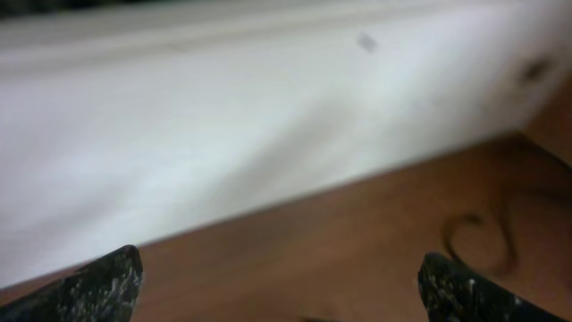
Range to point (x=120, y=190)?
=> Its depth is about 42.7cm.
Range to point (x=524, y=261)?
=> Its depth is about 53.5cm.
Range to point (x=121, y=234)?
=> Its depth is about 50.8cm.
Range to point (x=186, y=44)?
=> Its depth is about 31.1cm.
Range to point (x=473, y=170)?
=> Its depth is about 67.2cm.
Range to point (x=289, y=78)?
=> Its depth is about 40.0cm.
